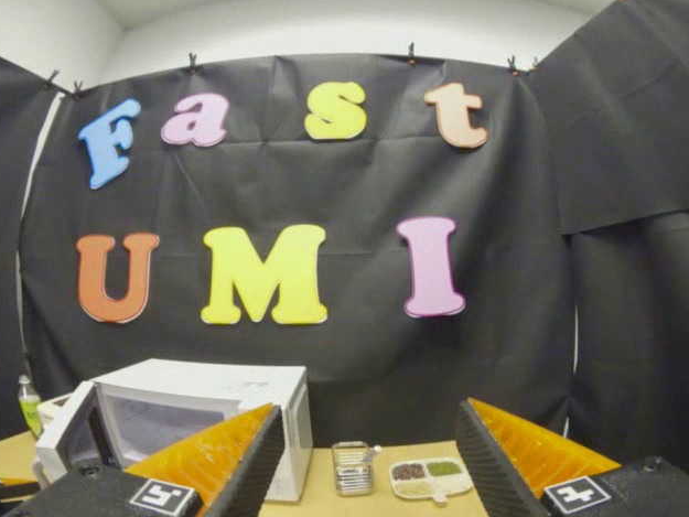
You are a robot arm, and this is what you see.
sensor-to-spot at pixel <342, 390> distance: 35 in.
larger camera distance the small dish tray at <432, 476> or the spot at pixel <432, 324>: The spot at pixel <432, 324>.
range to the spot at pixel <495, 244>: 38 in.
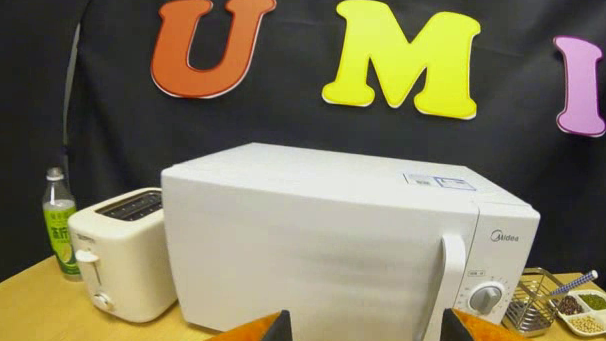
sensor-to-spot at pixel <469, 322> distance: 4 in.
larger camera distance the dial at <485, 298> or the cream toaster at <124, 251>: The cream toaster.
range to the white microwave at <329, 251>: 11 in.
